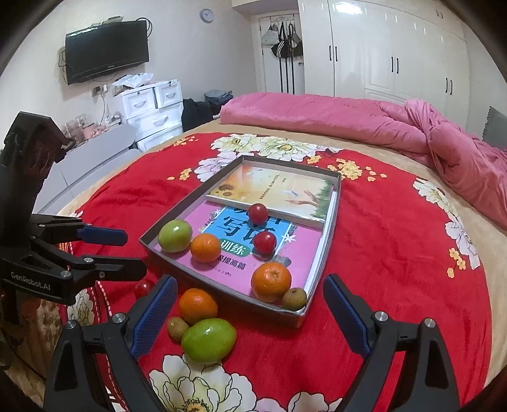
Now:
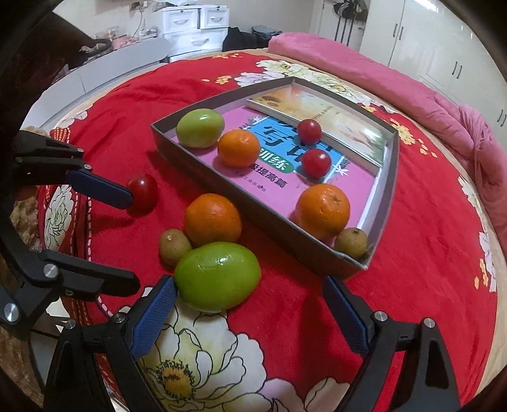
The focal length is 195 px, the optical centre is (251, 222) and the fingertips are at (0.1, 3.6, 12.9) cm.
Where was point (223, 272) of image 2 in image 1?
[210, 338]
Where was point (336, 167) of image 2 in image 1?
[284, 237]
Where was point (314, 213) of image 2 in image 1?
[261, 288]
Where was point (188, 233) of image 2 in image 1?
[183, 317]
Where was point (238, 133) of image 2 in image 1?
[201, 238]
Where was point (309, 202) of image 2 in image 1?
[257, 281]
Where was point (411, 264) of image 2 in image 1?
[363, 293]
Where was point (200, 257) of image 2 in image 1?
[193, 332]
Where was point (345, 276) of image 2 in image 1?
[294, 322]
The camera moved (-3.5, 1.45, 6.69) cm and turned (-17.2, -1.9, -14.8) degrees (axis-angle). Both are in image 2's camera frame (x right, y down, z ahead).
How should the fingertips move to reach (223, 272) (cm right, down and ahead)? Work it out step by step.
In image 1: (210, 338)
Lens distortion: too large to triangulate
Depth by eye ~ 10.6 cm
Right of the camera = (x - centre x) * depth / focal length = (223 - 251) * 10.6 / 195 = -1.5 cm
Down from the camera = (y - centre y) * depth / focal length = (272 - 222) * 10.6 / 195 = 2.7 cm
Offset = (right, down, depth) - fingertips = (-1.5, 2.7, 10.6) - (0.1, 3.6, 12.9) = (-1.6, -0.9, -2.3) cm
Between the fingers? maybe
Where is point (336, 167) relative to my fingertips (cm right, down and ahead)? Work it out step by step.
In image 1: (284, 237)
Lens distortion: too large to triangulate
Depth by eye ~ 19.3 cm
Right of the camera ~ 9.3 cm
Down from the camera ~ -6.0 cm
Offset = (right, down, depth) - fingertips = (9.3, -6.0, 19.3) - (0.1, 3.6, 12.9) = (9.2, -9.6, 6.4) cm
Between the fingers? no
